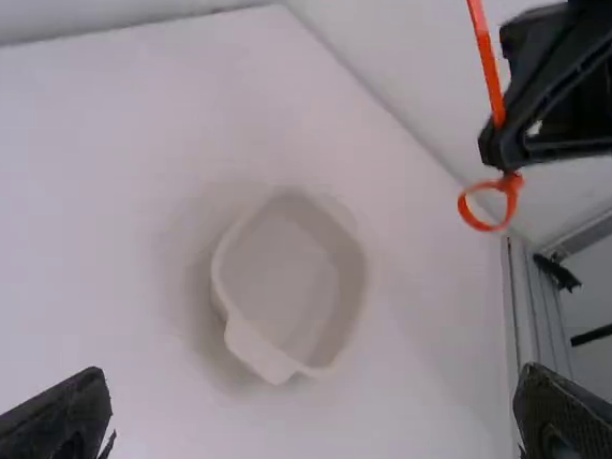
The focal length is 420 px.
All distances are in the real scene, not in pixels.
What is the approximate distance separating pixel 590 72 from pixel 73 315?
312mm

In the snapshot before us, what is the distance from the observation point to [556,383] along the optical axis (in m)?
0.079

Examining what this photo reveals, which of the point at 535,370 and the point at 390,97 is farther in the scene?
the point at 390,97

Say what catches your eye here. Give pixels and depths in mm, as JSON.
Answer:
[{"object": "white dish", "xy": [288, 286], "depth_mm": 407}]

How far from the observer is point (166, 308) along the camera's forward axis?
31.8 cm

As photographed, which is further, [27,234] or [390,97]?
[390,97]

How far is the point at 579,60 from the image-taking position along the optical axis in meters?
0.165

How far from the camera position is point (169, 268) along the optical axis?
0.340 m

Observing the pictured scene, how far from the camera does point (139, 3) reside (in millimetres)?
506

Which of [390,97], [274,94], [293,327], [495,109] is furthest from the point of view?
[390,97]

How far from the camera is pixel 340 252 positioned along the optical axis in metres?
0.459

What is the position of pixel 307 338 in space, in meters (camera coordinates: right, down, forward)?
(0.001, 0.100, 0.384)

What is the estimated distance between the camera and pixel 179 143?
0.431 m

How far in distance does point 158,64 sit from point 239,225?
0.250 meters

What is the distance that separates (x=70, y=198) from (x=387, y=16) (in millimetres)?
710

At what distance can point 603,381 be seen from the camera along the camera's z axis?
0.813m

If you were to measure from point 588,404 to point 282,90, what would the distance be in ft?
2.048

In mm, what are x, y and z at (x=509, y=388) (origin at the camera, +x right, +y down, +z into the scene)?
(276, 216, 556)
